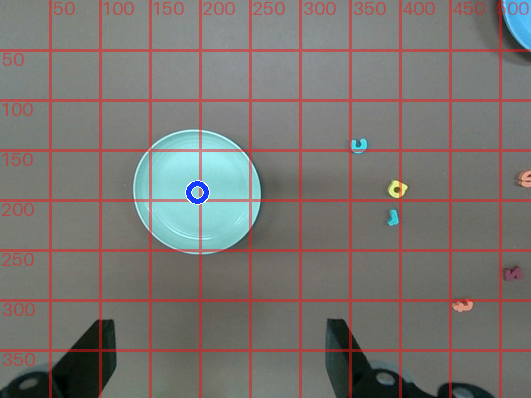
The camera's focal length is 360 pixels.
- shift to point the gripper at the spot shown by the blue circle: 6.5 cm to the left; 2.6 cm up
